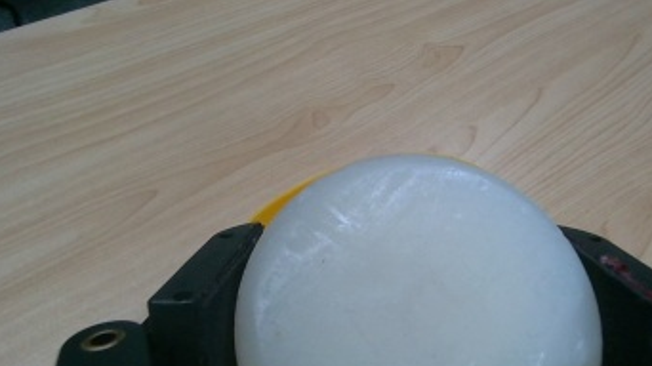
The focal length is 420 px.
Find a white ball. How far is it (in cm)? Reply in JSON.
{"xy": [420, 325], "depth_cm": 6.8}
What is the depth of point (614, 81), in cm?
29.5
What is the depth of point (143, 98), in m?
0.260
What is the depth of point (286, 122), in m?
0.257
